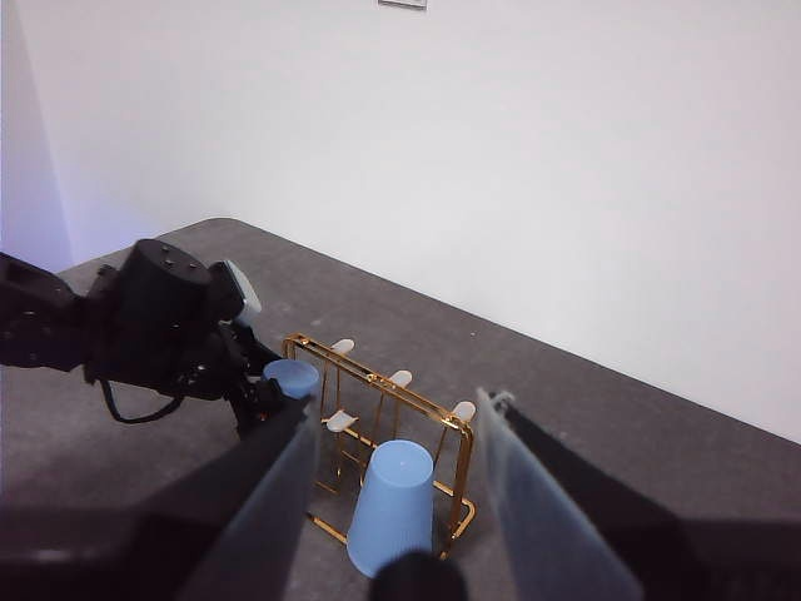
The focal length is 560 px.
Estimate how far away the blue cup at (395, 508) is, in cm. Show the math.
Physical size: about 6.7 cm
Edge pixels: (357, 507), (432, 510)
Size in pixels = sqrt((432 - 357)^2 + (510 - 507)^2) = 75 px
Depth = focal length * physical size / size in pixels = 560 * 6.7 / 75 = 50.0 cm
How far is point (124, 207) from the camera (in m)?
1.33
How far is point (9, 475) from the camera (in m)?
0.61
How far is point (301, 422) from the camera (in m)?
0.11
